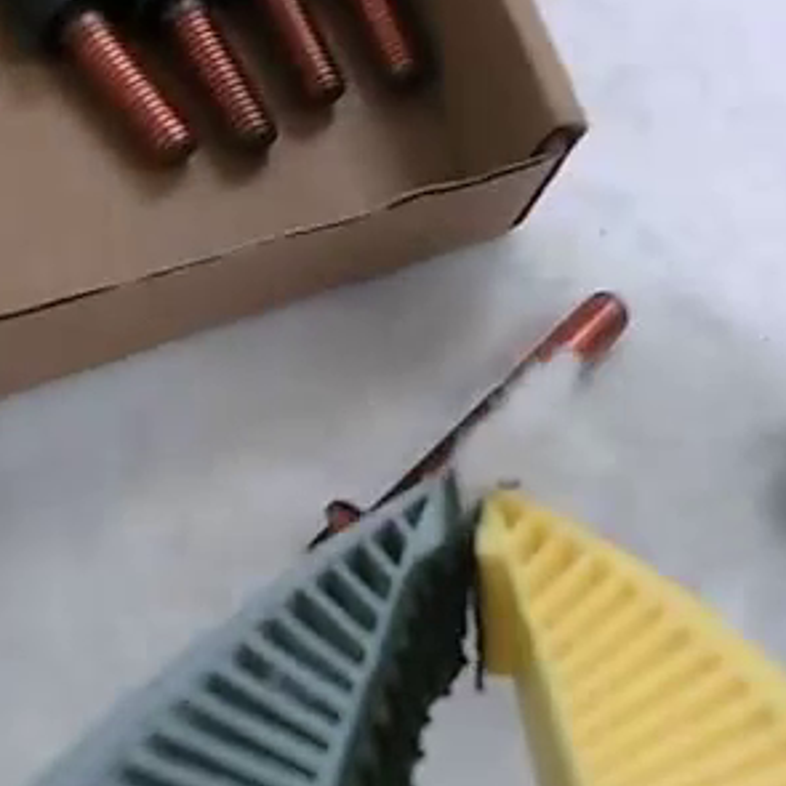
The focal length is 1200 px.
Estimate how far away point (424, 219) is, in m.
0.222
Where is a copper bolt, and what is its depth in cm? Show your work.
Location: (89, 38)
Opposite edges: (72, 19), (179, 159)
Size in pixels = √((179 - 72)² + (159 - 19)²) = 176 px
Real size ≈ 3.5 cm
Depth = focal length · real size / size in pixels = 1200 · 3.5 / 176 = 23.9 cm
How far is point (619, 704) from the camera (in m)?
0.096
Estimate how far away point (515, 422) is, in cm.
23.4
